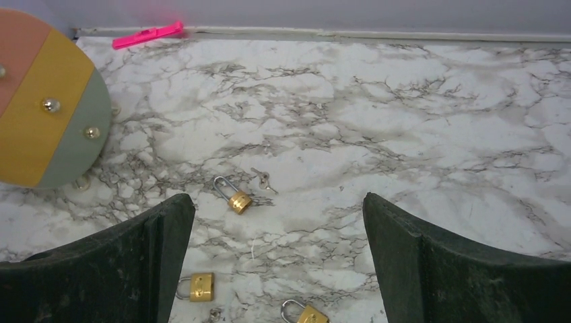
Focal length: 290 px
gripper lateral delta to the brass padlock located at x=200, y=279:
left 11.5 centimetres
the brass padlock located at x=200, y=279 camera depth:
40.6 centimetres
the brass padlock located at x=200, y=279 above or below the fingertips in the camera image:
below
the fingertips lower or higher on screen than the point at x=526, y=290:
higher
